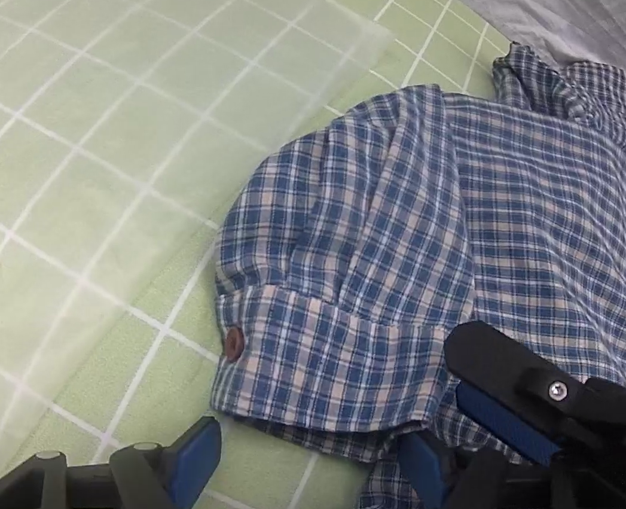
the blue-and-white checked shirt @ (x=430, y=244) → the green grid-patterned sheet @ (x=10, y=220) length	17.4 cm
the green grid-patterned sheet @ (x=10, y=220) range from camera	15.1 cm
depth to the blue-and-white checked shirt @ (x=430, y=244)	17.9 cm
